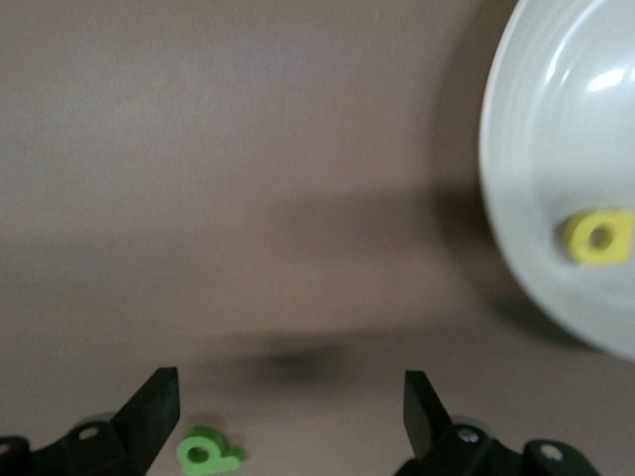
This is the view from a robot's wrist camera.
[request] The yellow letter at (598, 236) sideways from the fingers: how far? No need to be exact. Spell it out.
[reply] Fourteen centimetres right
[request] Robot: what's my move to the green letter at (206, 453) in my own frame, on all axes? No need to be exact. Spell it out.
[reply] Five centimetres left; six centimetres down; four centimetres forward
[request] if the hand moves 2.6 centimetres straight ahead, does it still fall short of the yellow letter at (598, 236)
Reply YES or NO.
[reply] NO
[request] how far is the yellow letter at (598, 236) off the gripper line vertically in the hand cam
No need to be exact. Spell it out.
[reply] Six centimetres up
